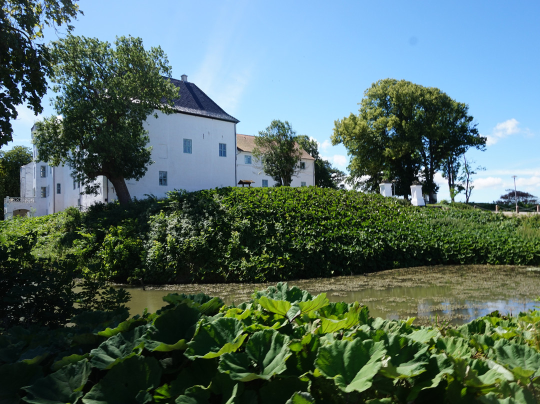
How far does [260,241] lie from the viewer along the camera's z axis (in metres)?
11.8

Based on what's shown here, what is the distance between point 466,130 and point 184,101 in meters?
26.8

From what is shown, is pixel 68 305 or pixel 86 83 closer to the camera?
pixel 68 305

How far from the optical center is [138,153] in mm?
20969

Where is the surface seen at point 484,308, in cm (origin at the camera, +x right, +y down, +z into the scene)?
(381, 189, 652)

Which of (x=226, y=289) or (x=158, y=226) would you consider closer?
(x=226, y=289)

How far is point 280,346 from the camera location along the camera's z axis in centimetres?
112

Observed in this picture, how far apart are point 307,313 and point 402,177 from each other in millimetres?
36918

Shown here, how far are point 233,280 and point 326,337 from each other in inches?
397

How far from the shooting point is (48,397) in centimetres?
110

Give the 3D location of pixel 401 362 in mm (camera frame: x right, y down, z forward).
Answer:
(389, 475, 1089)

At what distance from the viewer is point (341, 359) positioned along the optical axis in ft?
3.41

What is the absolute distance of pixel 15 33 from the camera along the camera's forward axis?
7.38 meters

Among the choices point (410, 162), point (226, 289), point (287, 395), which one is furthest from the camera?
point (410, 162)

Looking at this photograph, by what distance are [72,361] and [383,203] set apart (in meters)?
15.7

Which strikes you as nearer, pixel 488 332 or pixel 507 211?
pixel 488 332

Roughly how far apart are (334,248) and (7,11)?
33.7ft

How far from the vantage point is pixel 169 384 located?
120cm

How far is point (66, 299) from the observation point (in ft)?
11.8

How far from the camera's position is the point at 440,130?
108 feet

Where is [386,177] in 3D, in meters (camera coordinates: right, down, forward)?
(11.48, -2.38, 36.09)

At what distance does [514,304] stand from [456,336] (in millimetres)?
6471

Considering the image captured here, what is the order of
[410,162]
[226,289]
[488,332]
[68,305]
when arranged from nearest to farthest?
1. [488,332]
2. [68,305]
3. [226,289]
4. [410,162]
